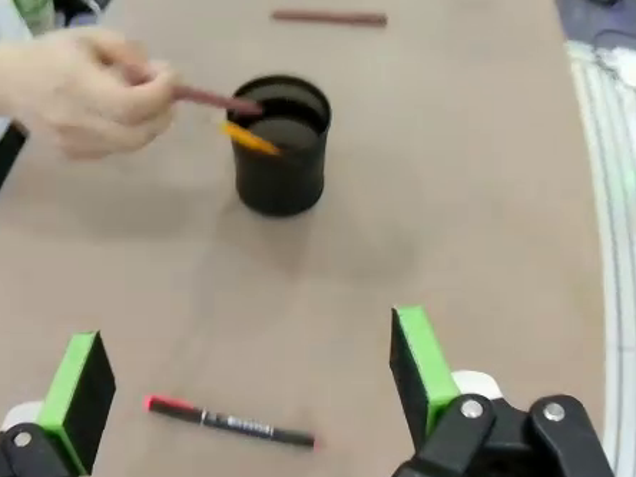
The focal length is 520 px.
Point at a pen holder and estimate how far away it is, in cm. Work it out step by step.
Pixel: (278, 185)
Endpoints: (274, 77), (292, 215)
Apparent span = √((292 - 274)² + (215 - 77)²) = 139 px
Physical span ≈ 12.0 cm
Distance = focal length · physical span / apparent span = 520 · 12.0 / 139 = 44.9 cm
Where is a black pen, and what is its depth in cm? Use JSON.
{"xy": [179, 410], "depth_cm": 37.0}
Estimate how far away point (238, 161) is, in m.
0.424
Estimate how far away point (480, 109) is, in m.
0.514
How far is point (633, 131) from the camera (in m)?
0.646
